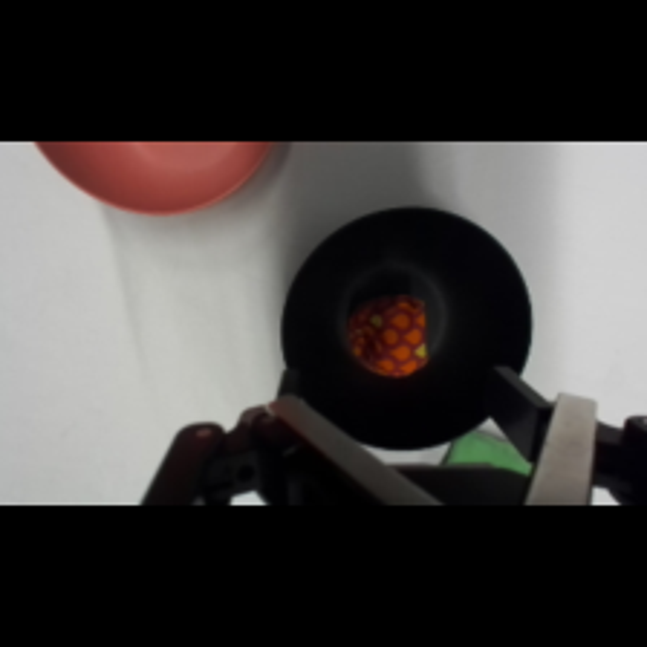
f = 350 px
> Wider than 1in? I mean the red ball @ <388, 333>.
yes
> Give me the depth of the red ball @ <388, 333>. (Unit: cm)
Depth: 28.1cm.
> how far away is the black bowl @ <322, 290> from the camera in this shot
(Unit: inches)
About 10.9in from the camera.
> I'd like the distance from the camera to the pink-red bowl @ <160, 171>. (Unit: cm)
Estimated at 27.9cm.
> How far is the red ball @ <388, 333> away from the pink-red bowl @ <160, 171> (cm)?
The distance is about 22.4cm.
